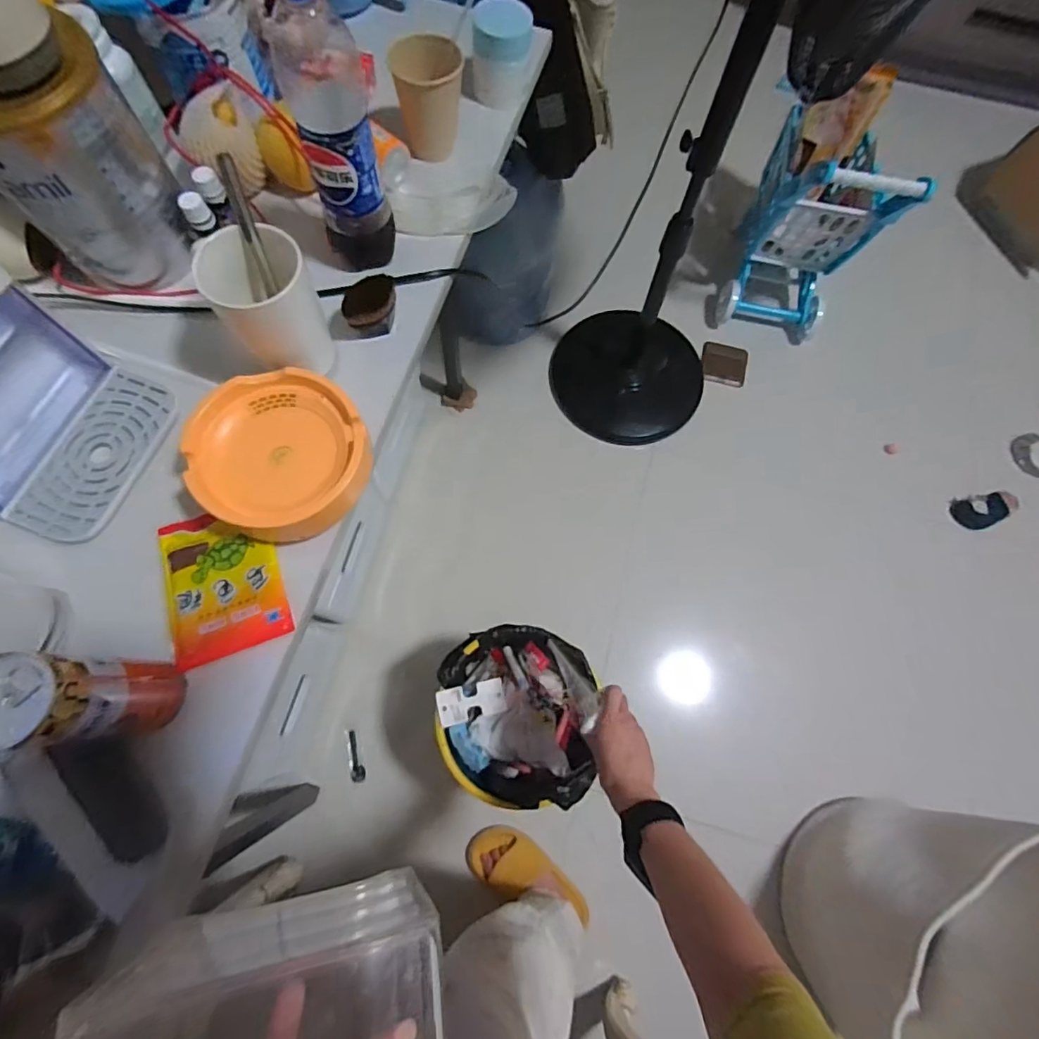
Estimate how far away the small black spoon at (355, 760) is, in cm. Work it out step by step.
Edges: (352, 729), (359, 783)
Actual size across the view ≈ 11.1 cm
Apparent size = √((359 − 352)² + (783 − 729)²) = 54 px
Focal length ≈ 520 px
Depth = focal length × actual size / apparent size = 520 × 11.1 / 54 = 106.9 cm
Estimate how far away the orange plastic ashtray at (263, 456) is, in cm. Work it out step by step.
Edges: (179, 452), (372, 452)
Actual size across the view ≈ 16.3 cm
Apparent size = 372 − 179 = 193 px
Depth = focal length × actual size / apparent size = 520 × 16.3 / 193 = 43.9 cm
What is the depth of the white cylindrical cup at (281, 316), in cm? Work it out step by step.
Edges: (231, 225), (286, 367)
Actual size across the view ≈ 12.8 cm
Apparent size = √((286 − 231)² + (367 − 225)²) = 152 px
Depth = focal length × actual size / apparent size = 520 × 12.8 / 152 = 43.8 cm
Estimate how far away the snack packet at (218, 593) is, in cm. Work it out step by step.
Edges: (201, 516), (235, 654)
Actual size across the view ≈ 11.8 cm
Apparent size = √((235 − 201)² + (654 − 516)²) = 142 px
Depth = focal length × actual size / apparent size = 520 × 11.8 / 142 = 43.2 cm
